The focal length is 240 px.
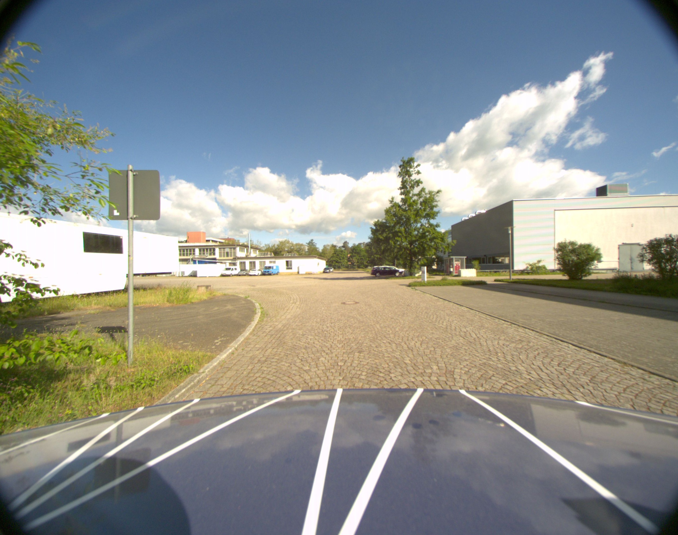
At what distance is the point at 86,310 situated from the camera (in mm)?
9535

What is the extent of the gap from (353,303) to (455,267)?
73.0 feet

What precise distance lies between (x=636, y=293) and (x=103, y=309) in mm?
22004

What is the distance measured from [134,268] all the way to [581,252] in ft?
91.1

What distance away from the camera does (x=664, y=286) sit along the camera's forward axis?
965cm

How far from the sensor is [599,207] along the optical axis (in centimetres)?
2691

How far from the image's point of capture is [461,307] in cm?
881

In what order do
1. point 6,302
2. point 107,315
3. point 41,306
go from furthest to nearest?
1. point 107,315
2. point 41,306
3. point 6,302

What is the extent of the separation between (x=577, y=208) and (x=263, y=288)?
3547 cm

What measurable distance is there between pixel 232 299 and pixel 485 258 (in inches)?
1598

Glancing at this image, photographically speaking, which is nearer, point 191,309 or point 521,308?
point 521,308

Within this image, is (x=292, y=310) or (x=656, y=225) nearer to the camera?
(x=292, y=310)

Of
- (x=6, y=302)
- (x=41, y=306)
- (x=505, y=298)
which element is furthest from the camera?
(x=505, y=298)

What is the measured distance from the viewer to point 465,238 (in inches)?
1550

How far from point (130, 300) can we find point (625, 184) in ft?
158

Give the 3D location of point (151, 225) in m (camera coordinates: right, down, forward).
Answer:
(-2.75, -0.65, 3.46)

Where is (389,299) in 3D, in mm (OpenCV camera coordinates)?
(2349, 1389, 11343)

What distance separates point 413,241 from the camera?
25.6 meters

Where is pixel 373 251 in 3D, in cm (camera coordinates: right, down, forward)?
(764, -413, 5398)

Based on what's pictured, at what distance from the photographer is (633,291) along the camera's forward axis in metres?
10.1

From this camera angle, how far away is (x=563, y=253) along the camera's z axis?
53.6 ft

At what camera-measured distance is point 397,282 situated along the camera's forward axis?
2145 cm

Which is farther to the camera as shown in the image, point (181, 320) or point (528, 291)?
point (528, 291)
